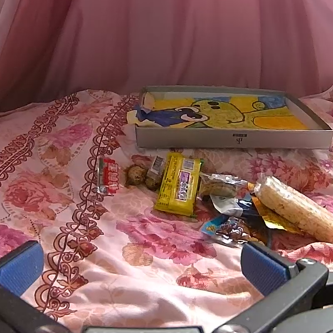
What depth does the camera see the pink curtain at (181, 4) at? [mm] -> It's 773 mm away.
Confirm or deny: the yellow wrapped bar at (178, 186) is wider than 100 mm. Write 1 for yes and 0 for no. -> 0
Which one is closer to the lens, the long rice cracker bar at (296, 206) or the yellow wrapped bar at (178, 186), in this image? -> The long rice cracker bar is nearer.
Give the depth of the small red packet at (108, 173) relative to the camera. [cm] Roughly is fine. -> 48 cm, roughly.
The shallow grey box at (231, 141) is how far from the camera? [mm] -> It's 491 mm away.
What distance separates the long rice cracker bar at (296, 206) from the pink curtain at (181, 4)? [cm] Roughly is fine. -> Roughly 66 cm in a straight line.
